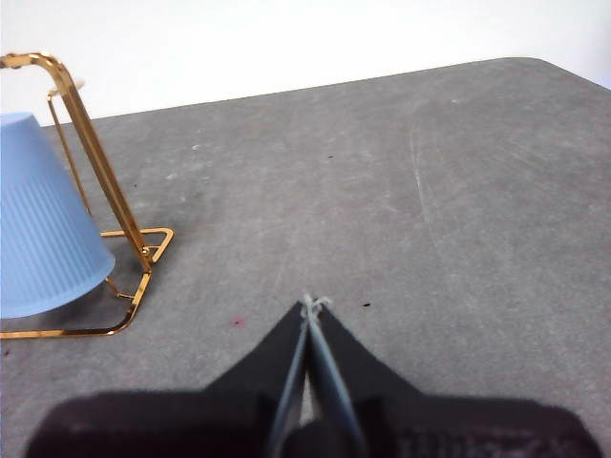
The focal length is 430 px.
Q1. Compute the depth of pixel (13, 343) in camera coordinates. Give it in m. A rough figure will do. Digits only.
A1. 0.30

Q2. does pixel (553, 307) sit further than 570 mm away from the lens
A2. no

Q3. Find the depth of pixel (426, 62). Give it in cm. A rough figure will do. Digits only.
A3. 73

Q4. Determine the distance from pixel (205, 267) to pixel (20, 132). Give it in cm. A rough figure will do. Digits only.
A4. 16

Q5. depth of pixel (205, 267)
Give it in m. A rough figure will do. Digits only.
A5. 0.35

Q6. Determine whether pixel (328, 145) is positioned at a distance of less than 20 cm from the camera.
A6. no

